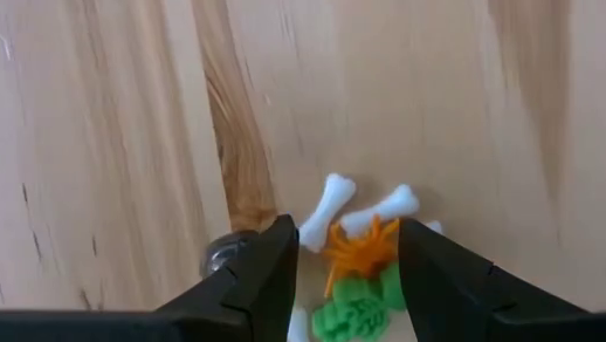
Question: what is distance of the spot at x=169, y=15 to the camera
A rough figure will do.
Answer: Its depth is about 12cm.

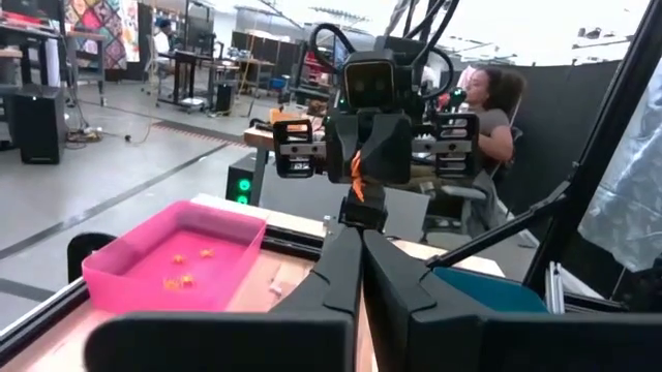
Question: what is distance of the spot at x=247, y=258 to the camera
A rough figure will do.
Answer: Its depth is about 56cm.

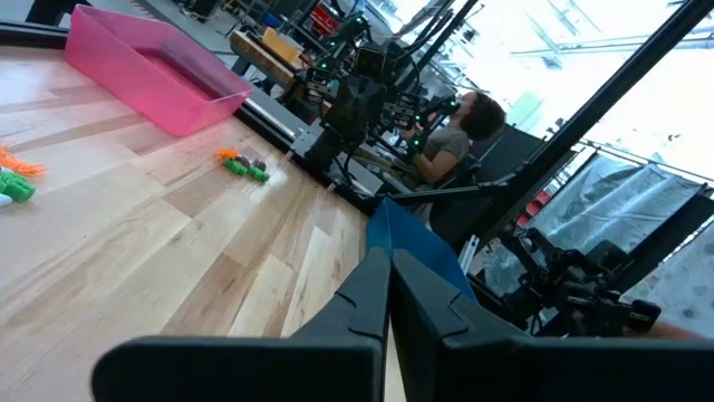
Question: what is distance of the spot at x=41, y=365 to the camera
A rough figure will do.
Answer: Its depth is about 20cm.

